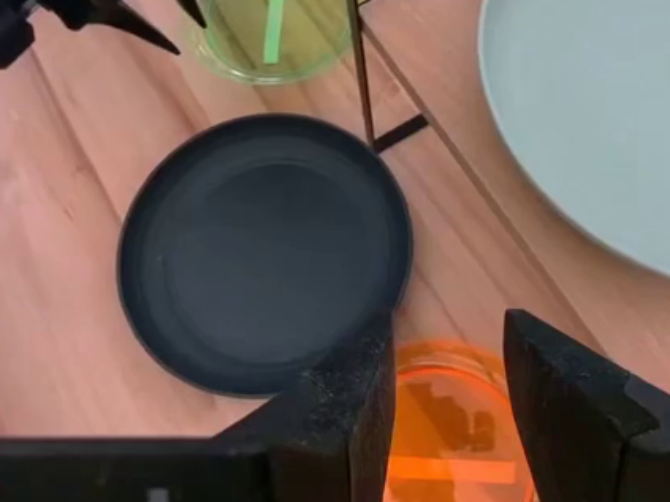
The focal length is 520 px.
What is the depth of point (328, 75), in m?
0.413
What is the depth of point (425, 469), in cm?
32.5
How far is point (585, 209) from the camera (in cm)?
20.3
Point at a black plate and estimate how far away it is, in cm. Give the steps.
Pixel: (263, 251)
Edge pixels: (137, 335), (380, 161)
Span in the image = √((380 − 137)² + (335 − 161)²) = 299 px
Real span ≈ 19.7 cm
Distance = focal length × real span / span in the image = 520 × 19.7 / 299 = 34.3 cm
